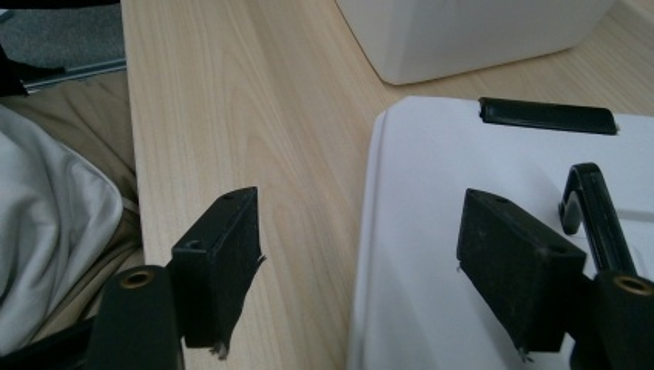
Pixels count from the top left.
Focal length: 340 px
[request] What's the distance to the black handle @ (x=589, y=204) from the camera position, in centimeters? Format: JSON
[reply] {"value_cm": 10.6}
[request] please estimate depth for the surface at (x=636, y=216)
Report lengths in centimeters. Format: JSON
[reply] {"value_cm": 15.4}
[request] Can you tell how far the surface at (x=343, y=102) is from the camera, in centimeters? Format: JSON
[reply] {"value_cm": 22.4}
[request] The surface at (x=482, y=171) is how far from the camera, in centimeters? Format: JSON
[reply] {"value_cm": 16.5}
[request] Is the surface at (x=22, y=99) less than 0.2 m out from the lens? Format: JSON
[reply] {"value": false}
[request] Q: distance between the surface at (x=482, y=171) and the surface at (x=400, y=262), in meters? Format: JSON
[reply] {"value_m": 0.064}
